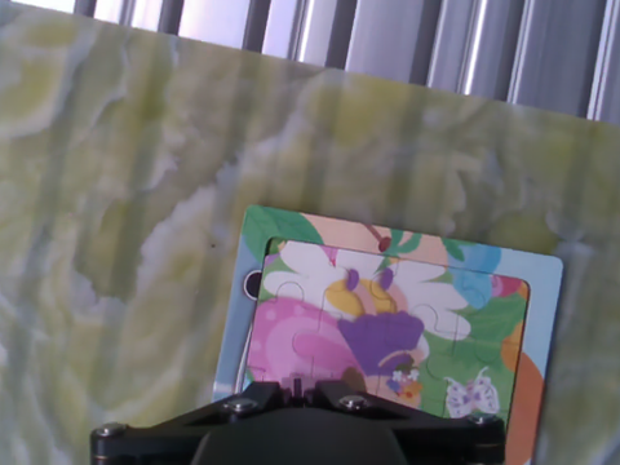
Question: How far is the point at (516, 305) from where the picture was taken (millimeters)? Number only.
Answer: 267

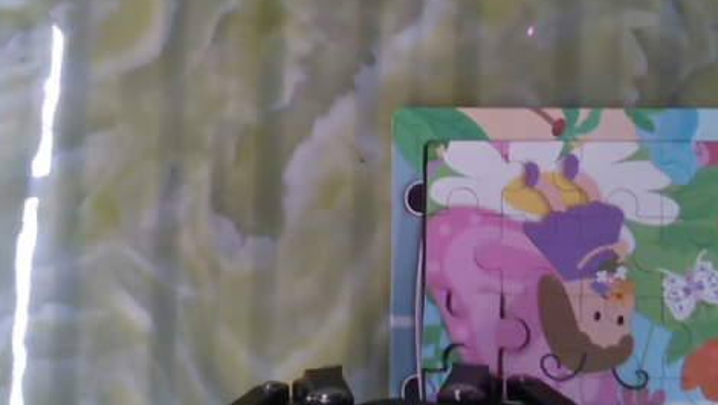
Question: How far is the point at (371, 193) from where the picture was taken (millimeters)? Number only.
Answer: 277

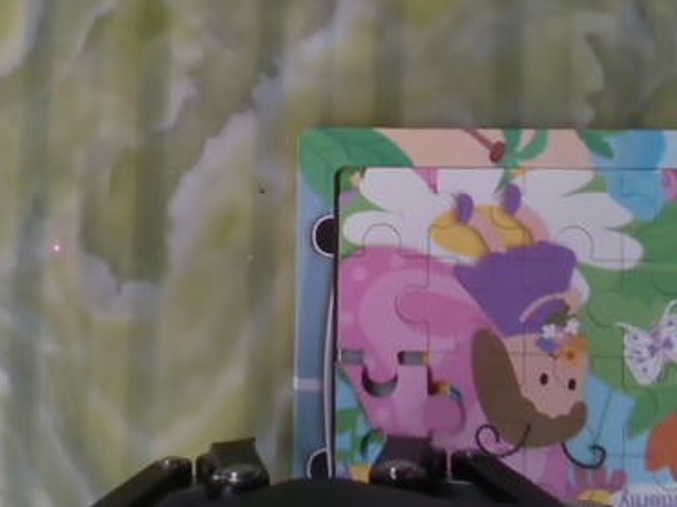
Question: How far is the point at (199, 323) from where the picture was taken (millimeters)? Number only.
Answer: 276

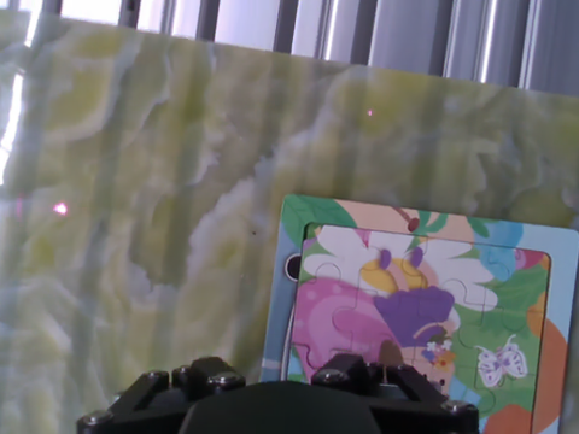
Question: How far is the point at (467, 212) from where the picture was taken (millimeters)? Number only.
Answer: 275

